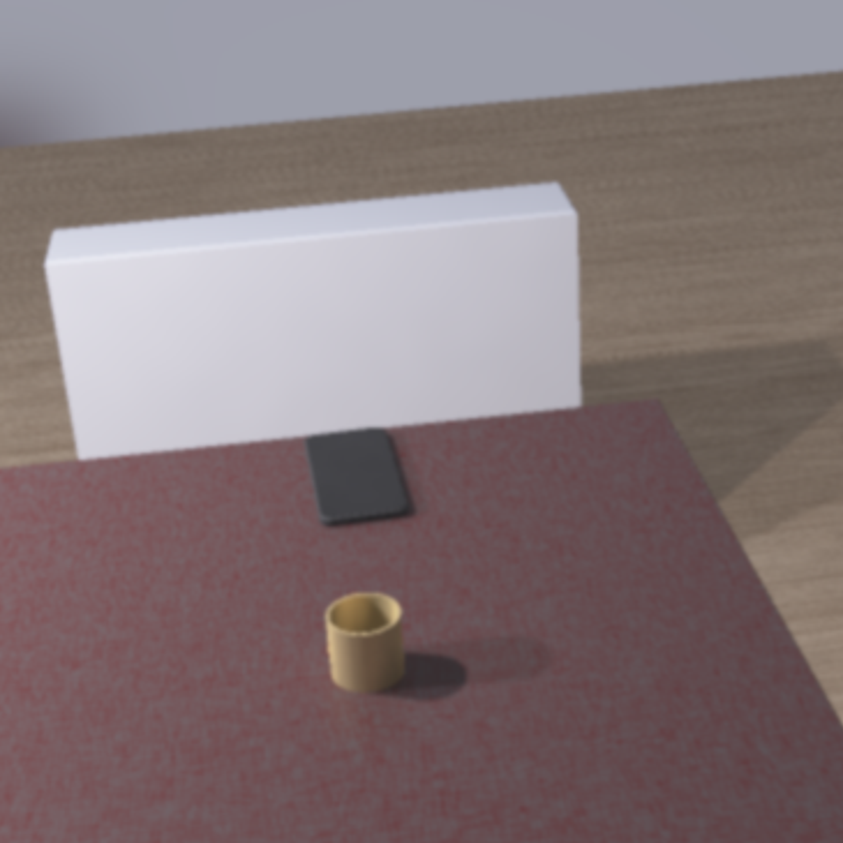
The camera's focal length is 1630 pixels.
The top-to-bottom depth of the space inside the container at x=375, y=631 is 3.9 cm.
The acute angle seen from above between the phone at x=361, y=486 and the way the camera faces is 7°.
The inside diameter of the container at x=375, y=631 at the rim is 4.5 cm.
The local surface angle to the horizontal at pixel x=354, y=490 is 0°.
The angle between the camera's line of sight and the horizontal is 27°.
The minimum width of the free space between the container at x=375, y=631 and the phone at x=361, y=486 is 16.7 cm.
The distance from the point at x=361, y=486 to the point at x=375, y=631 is 26.1 cm.
